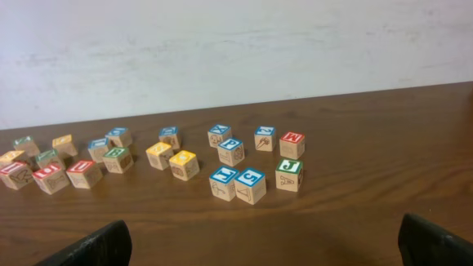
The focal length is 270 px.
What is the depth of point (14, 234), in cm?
33.0
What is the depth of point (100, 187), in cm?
39.6
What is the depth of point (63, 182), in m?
0.395
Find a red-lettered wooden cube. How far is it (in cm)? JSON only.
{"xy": [84, 172], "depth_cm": 38.1}
